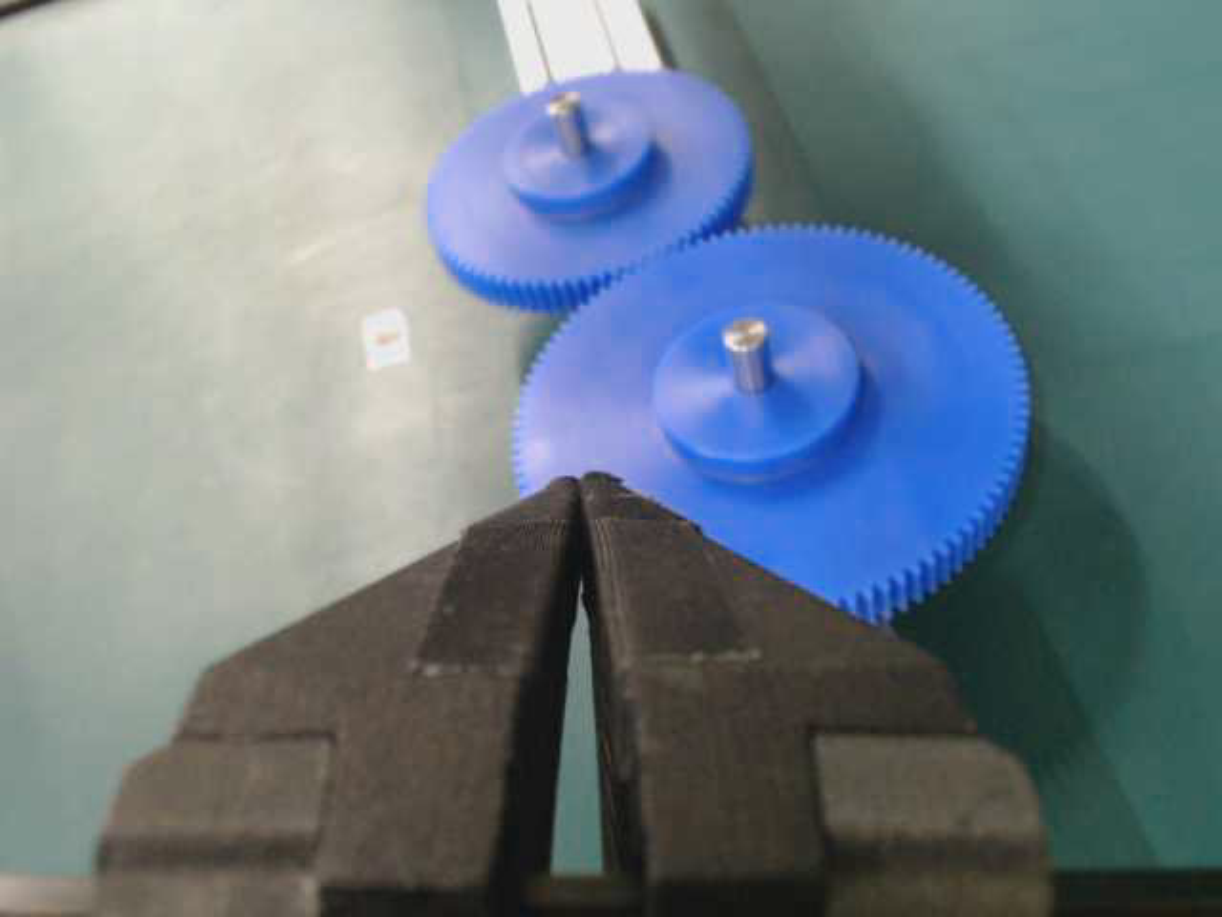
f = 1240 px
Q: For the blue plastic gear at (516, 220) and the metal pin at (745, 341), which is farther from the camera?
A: The blue plastic gear.
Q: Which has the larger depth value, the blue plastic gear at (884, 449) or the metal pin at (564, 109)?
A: The metal pin.
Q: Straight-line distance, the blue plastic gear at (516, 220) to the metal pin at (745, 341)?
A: 0.13 m.
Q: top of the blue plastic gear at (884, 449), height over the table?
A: 0.06 m.
